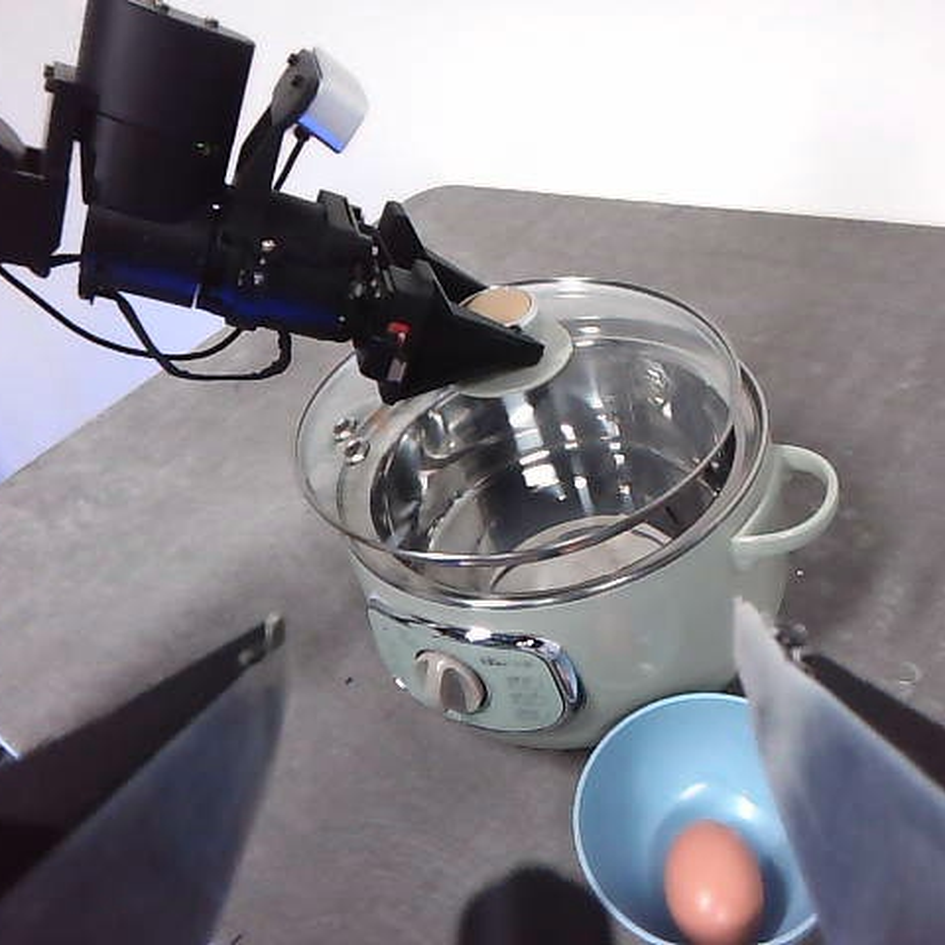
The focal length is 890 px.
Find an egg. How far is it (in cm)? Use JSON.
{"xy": [717, 882], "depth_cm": 38.0}
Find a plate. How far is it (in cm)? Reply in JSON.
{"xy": [636, 806], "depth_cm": 42.8}
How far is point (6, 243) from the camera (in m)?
0.34
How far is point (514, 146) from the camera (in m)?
1.03
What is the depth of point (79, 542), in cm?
73.1
